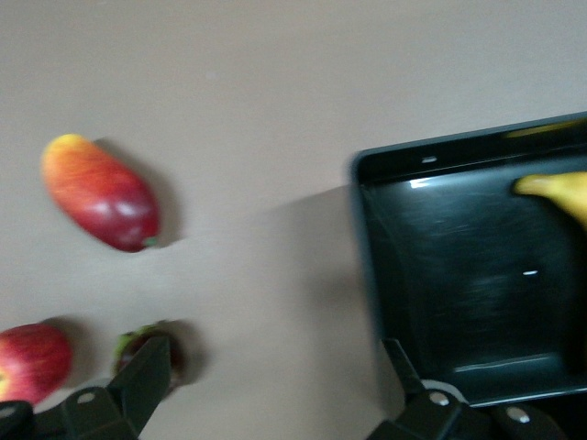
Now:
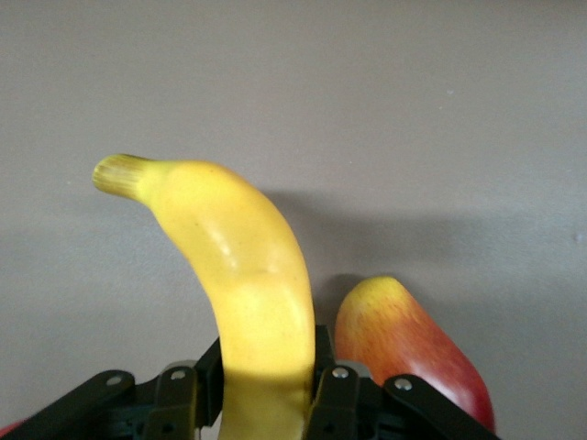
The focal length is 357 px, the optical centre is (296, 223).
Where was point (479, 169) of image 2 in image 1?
[134, 49]
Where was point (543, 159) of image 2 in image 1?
[175, 28]
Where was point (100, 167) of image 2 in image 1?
out of view
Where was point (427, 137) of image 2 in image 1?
[95, 37]
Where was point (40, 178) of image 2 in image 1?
out of view
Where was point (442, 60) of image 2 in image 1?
out of view
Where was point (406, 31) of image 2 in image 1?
out of view
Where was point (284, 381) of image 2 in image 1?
out of view
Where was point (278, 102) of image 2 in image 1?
out of view
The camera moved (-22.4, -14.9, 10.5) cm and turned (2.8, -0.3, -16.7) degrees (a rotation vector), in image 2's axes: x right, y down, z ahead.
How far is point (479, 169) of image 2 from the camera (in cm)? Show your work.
Same point in image 1: (134, 49)
Lens distortion: small
Without the rotation = (134, 49) rotated by (-2.8, 0.3, 16.7) degrees = (193, 33)
Shift in x = 193 − 479 = -286 px
Pixels from centre = 193 − 296 = -103 px
Depth = (focal length × move right − pixels from centre × move ahead) / shift = (357 × (-22.4) − (-103) × 10.5) / (-286) = (-7996.8 − (-1081.5)) / (-286) = -6915.3 / (-286) = 24.2 cm
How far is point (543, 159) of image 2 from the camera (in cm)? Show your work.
Same point in image 1: (175, 28)
Lens distortion: small
Without the rotation = (175, 28) rotated by (-2.8, 0.3, 16.7) degrees = (237, 25)
Shift in x = 237 − 543 = -306 px
Pixels from centre = 237 − 296 = -59 px
Depth = (focal length × move right − pixels from centre × move ahead) / shift = (357 × (-22.4) − (-59) × 10.5) / (-306) = (-7996.8 − (-619.5)) / (-306) = -7377.3 / (-306) = 24.1 cm
